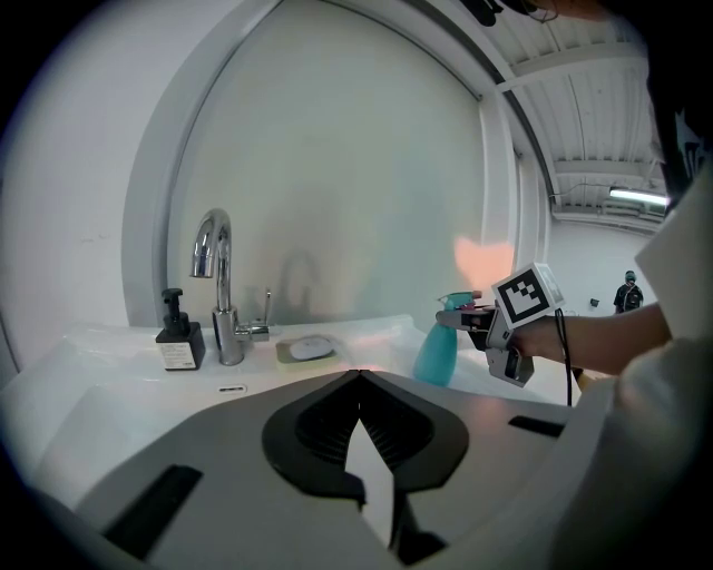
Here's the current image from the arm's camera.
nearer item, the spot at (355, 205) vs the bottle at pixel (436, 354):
the bottle at pixel (436, 354)
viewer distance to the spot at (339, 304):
22.4in
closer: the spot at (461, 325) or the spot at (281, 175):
the spot at (461, 325)
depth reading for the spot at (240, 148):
13.4in
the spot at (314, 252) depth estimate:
19.7in
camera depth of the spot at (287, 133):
15.3in
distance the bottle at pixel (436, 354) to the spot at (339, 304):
14.0in
